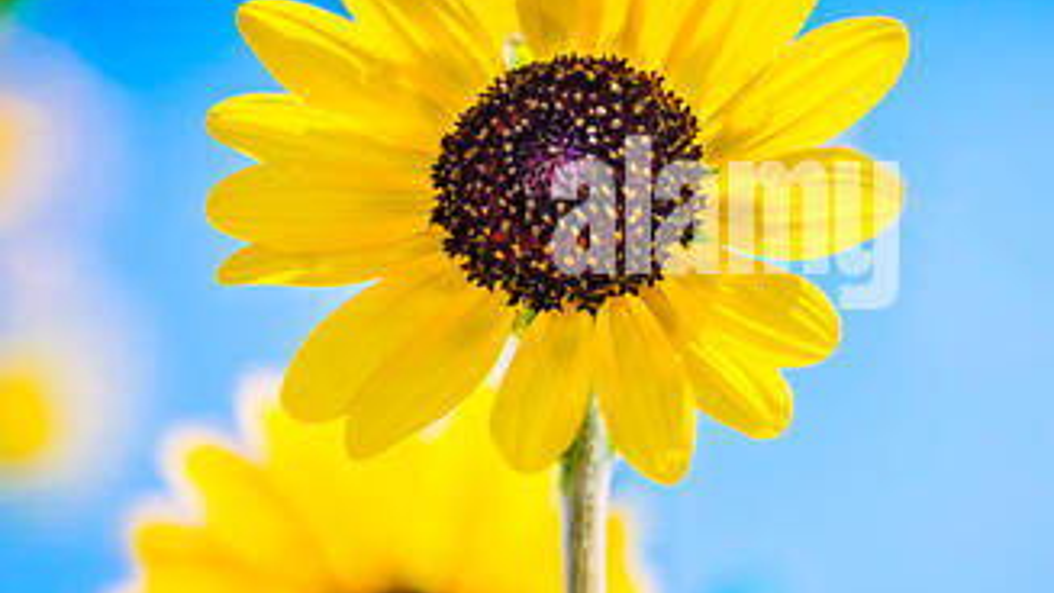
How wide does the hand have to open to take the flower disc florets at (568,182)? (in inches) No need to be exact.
Approximately 1 in

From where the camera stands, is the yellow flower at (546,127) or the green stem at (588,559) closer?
The green stem

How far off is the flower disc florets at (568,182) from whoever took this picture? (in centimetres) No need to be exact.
Approximately 22 cm

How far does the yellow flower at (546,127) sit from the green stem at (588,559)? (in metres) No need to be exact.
Approximately 0.05 m

